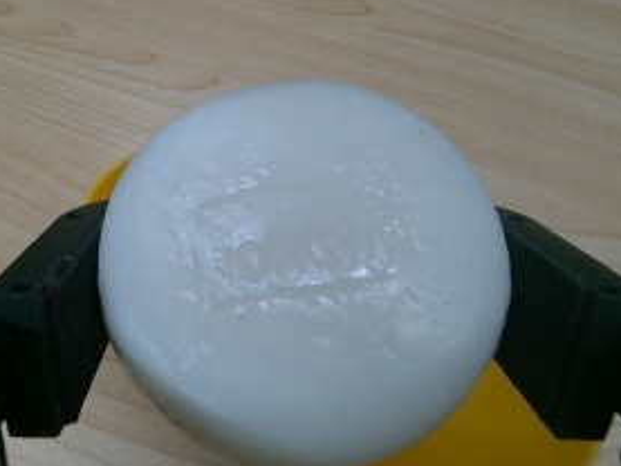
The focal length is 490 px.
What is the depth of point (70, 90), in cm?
21.7
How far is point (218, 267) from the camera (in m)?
0.072
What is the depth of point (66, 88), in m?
0.218
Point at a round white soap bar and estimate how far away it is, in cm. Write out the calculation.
Location: (306, 265)
Opposite edges: (165, 412), (443, 134)
Size in the image = √((443 - 165)² + (412 - 134)²) = 393 px
Real size ≈ 6.2 cm
Depth = focal length · real size / size in the image = 490 · 6.2 / 393 = 7.7 cm
